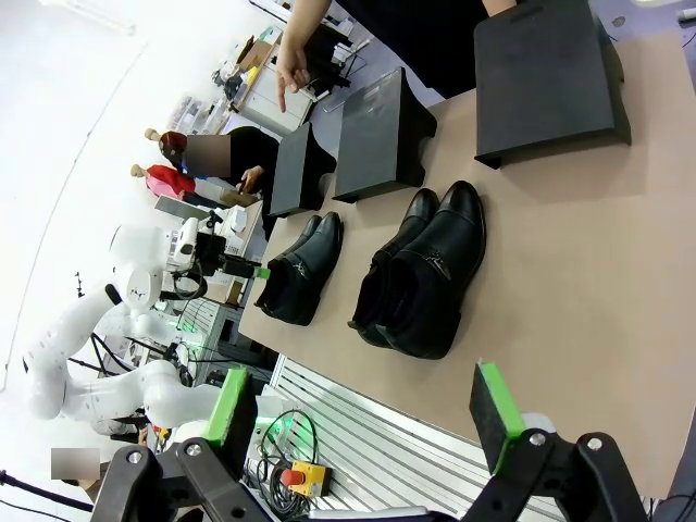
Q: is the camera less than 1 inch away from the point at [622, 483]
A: no
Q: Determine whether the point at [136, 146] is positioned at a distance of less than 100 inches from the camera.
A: no
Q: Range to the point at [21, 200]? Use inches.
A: 140.8 inches
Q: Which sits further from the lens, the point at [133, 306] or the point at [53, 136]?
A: the point at [53, 136]
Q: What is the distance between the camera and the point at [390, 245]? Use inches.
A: 22.9 inches
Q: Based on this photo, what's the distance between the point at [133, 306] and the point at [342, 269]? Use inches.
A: 17.6 inches
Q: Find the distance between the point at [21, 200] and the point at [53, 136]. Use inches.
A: 35.5 inches
